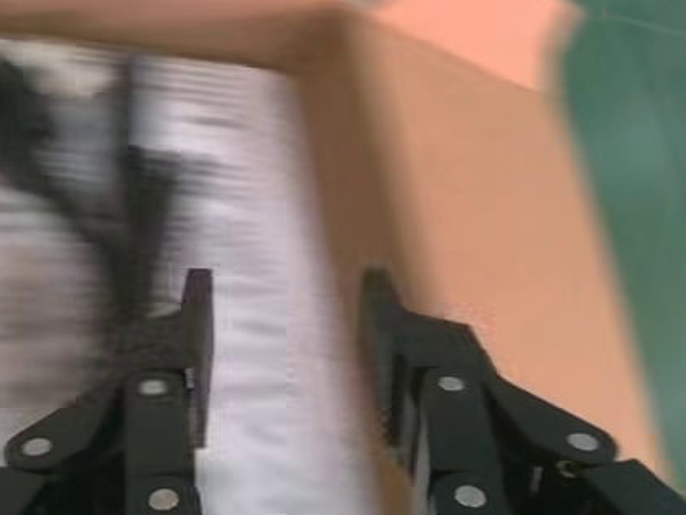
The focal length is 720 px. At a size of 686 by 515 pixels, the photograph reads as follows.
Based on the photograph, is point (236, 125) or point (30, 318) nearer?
point (30, 318)

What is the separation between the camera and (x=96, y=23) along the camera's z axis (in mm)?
261

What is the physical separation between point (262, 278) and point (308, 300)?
0.076 ft

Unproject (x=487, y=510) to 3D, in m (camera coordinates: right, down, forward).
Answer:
(0.018, 0.031, 0.090)

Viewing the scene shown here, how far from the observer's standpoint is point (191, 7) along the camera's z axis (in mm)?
272

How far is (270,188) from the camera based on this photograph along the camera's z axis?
0.305 metres

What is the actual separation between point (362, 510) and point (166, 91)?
0.185 metres

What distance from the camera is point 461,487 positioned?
93 millimetres

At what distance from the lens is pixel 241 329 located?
0.274 meters

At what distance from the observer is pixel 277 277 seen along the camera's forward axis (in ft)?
0.963

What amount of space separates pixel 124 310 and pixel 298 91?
13.8cm

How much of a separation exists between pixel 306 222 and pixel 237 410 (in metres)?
0.090

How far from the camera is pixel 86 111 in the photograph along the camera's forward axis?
259 millimetres

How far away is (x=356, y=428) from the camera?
29.5cm

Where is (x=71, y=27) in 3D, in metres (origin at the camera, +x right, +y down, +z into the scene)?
(-0.101, -0.085, 0.258)

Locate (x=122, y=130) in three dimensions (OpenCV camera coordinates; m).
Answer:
(-0.083, -0.047, 0.263)

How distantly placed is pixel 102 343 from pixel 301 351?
84 mm

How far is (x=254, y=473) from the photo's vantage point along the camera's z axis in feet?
0.847

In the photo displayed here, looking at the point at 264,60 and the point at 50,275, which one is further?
the point at 264,60

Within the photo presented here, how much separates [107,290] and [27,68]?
86 mm

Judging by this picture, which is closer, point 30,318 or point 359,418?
point 30,318
